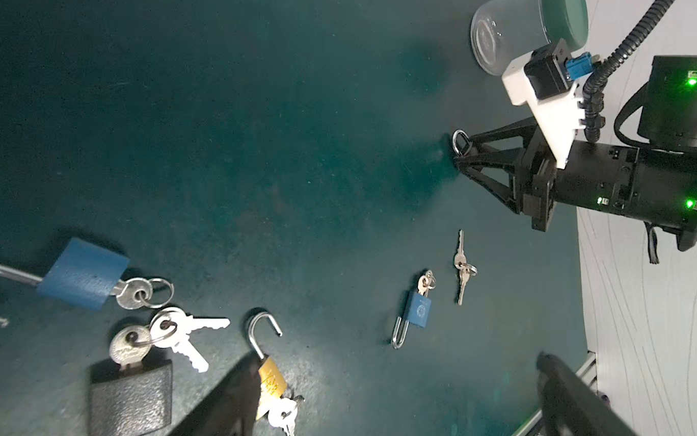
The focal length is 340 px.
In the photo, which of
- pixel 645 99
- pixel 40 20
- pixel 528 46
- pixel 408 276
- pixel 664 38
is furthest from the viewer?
pixel 664 38

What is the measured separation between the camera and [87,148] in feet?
0.597

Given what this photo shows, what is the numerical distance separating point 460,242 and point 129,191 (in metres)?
0.293

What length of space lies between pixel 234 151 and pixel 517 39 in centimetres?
31.9

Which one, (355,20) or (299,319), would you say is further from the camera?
(355,20)

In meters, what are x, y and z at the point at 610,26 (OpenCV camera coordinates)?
(0.516, -0.352, 0.579)

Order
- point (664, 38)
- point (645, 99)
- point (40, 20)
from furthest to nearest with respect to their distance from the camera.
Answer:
point (664, 38)
point (645, 99)
point (40, 20)

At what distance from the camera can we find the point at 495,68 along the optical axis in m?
0.390

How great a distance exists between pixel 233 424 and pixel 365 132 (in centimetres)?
22.6

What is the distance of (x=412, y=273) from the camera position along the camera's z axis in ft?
1.056

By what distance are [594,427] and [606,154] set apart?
26.7cm

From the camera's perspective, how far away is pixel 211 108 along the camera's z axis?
8.44 inches

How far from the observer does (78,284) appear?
0.174 metres

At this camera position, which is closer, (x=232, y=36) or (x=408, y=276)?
(x=232, y=36)

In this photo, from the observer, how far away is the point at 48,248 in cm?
17.6

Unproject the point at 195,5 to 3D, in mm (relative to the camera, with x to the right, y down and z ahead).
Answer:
(-89, -118, 207)

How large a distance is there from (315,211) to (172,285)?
0.313ft

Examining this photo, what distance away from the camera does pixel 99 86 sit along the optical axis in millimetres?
183

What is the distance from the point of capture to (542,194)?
0.272 meters

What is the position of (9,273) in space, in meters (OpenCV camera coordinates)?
(-0.137, 0.020, 0.166)

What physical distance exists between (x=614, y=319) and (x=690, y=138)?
0.556 m

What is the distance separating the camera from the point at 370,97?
28.9 cm

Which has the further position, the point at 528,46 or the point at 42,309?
the point at 528,46
